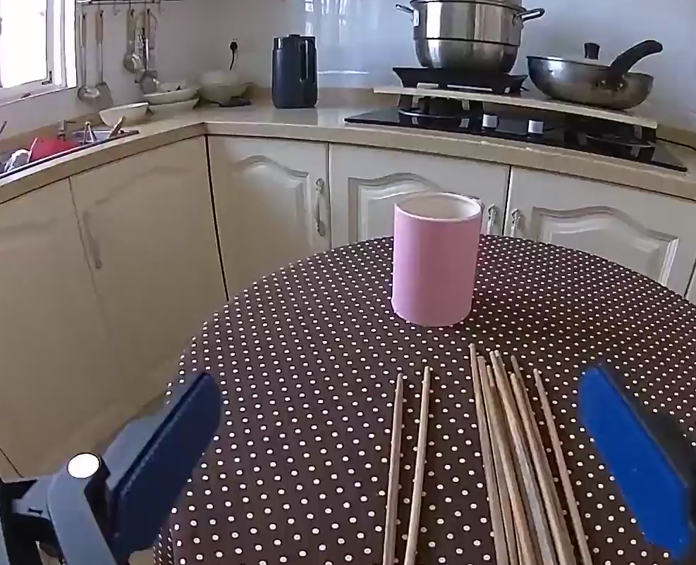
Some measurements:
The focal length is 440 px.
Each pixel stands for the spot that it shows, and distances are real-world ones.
The vector from the spot at pixel (237, 447) to the spot at pixel (435, 370) has a length of 0.173 m.
The difference in camera distance, the spot at pixel (435, 370) minus the spot at pixel (431, 454), is 0.077 m.
The straight-line distance between the spot at pixel (265, 118) and the spot at pixel (78, 468) is 1.124 m.
The spot at pixel (237, 447) is at a depth of 0.288 m.
Depth-wise, the spot at pixel (265, 118) exceeds the spot at pixel (694, 294) by 0.419 m.
